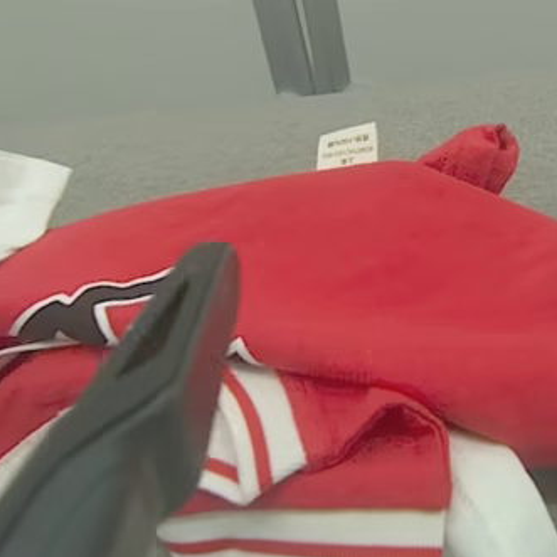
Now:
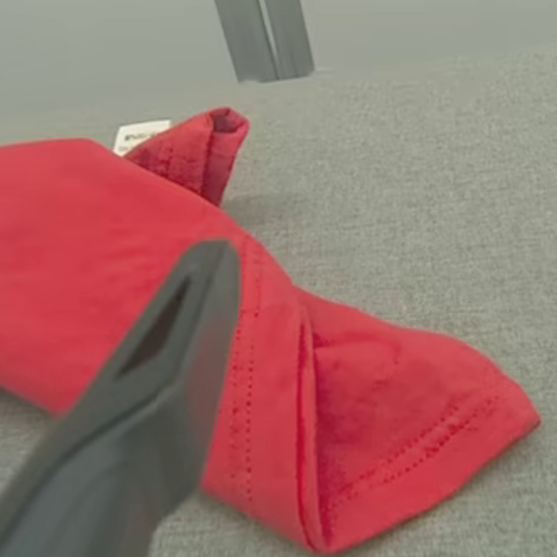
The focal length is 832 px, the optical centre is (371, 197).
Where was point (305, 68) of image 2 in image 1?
[341, 81]
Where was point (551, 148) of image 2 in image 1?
out of view
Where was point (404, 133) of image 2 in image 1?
hidden
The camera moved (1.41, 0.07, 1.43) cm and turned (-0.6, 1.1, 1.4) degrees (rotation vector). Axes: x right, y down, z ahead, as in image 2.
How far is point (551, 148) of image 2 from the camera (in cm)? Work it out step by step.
Same point in image 1: out of view, so can't triangulate
Depth by eye ≈ 34.3 cm
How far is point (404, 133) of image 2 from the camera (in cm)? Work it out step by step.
Same point in image 1: hidden, so can't triangulate
Depth by eye ≈ 37.2 cm
